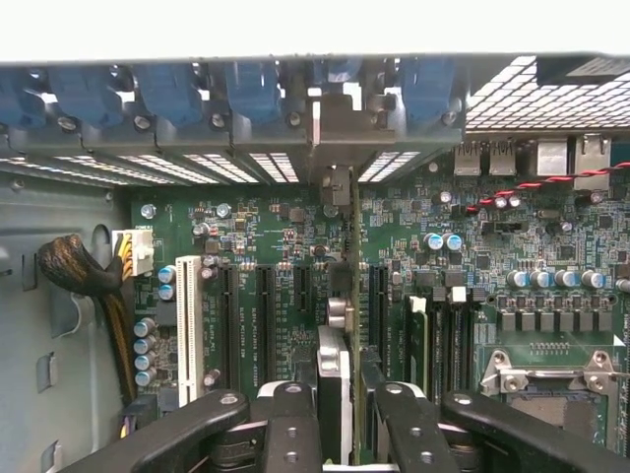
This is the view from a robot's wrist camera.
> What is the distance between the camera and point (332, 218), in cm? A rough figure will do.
Roughly 21 centimetres.
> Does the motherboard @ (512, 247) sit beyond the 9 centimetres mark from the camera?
Yes.
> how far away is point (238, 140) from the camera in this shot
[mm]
Roughly 104 millimetres.
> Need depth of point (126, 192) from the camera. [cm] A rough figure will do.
Roughly 22 centimetres.
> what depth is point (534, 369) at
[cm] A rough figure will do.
Roughly 21 centimetres.
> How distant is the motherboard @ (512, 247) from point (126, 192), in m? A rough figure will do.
Roughly 0.22 metres.
